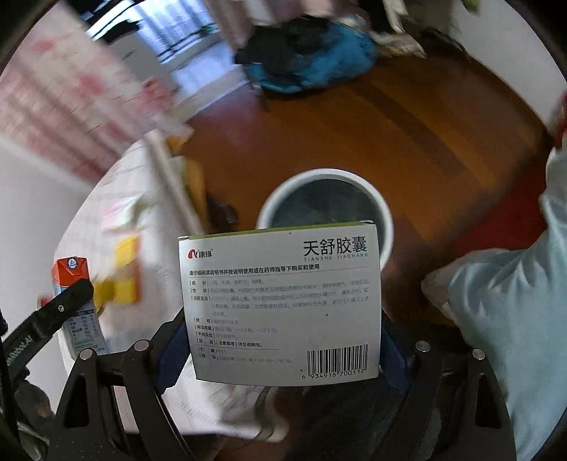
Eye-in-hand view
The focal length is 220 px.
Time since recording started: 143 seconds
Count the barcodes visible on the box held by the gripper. One barcode
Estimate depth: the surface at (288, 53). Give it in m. 0.630 m
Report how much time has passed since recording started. 143 seconds
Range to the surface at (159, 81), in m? 1.076 m
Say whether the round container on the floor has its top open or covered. The round container's top is open.
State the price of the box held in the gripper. I can't tell the price of the box from this photo.
